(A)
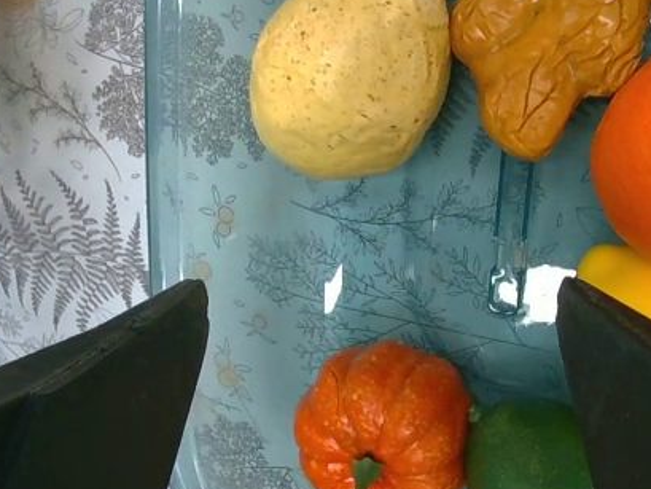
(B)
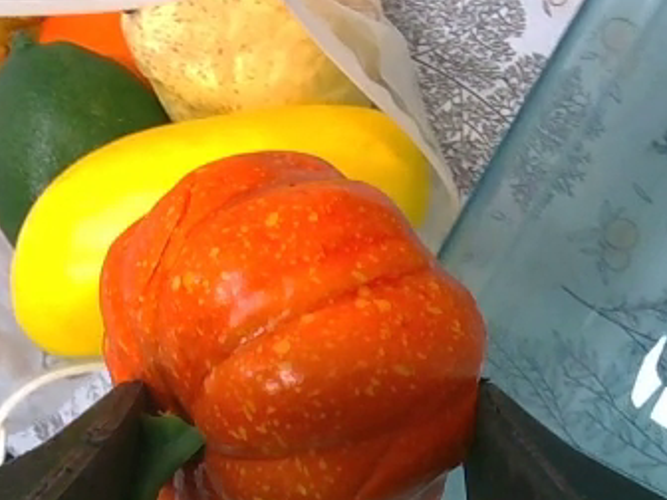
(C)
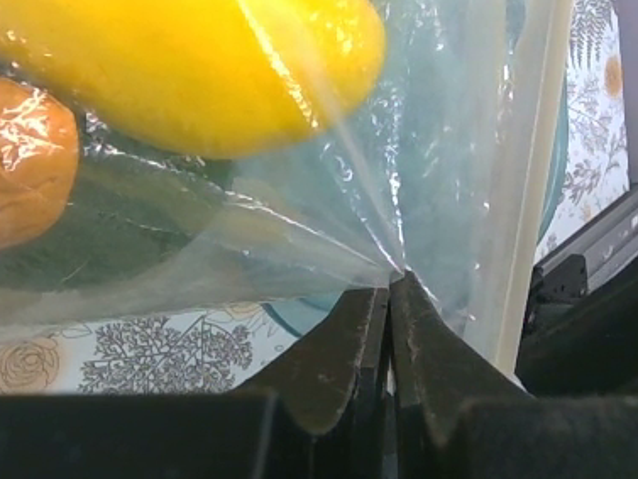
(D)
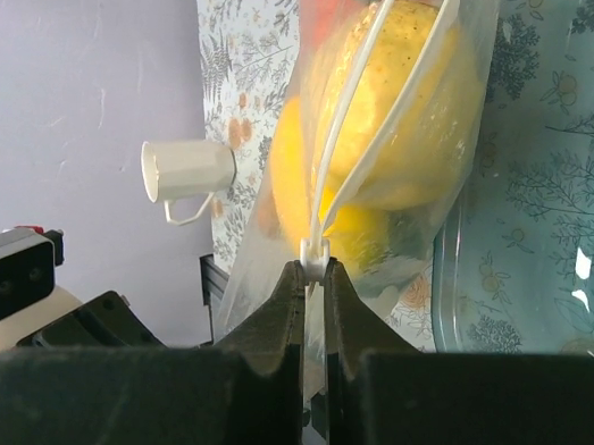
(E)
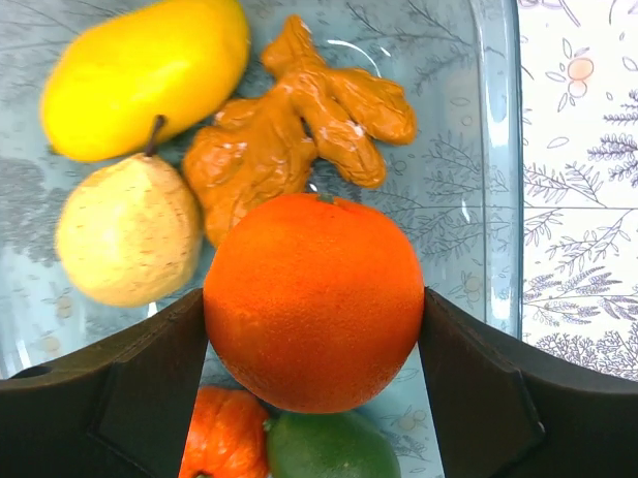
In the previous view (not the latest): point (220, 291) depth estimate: 778 millimeters
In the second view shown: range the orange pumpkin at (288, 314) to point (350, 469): 26 millimeters
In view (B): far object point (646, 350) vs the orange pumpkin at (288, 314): point (646, 350)
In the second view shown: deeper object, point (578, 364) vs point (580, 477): point (578, 364)
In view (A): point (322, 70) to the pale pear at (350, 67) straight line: 9 millimeters
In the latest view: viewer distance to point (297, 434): 230 millimeters
